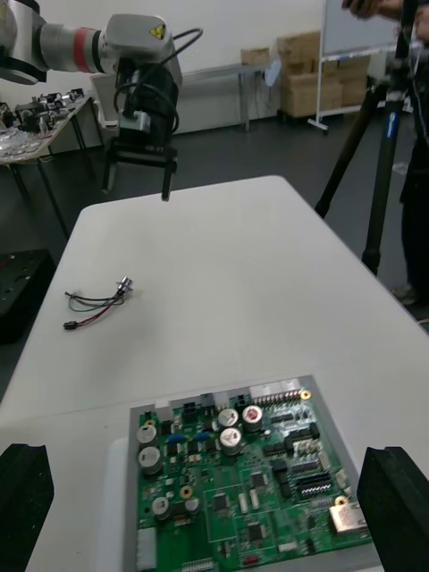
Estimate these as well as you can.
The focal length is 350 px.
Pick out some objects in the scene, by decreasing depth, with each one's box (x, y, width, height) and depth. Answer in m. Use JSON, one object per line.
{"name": "cardboard box", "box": [342, 78, 24, 28], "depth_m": 4.676}
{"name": "cardboard box", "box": [281, 81, 61, 37], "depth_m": 4.652}
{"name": "cardboard box", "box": [240, 47, 30, 18], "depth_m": 4.636}
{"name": "cardboard box", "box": [277, 31, 43, 33], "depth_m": 4.636}
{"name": "cardboard box", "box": [339, 55, 32, 15], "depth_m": 4.503}
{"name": "whiteboard", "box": [322, 0, 76, 55], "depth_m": 3.941}
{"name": "black tripod", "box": [315, 0, 102, 275], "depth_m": 0.933}
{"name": "connector with wires", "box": [63, 276, 70, 55], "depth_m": 0.777}
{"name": "green circuit board", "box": [137, 391, 235, 181], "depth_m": 0.276}

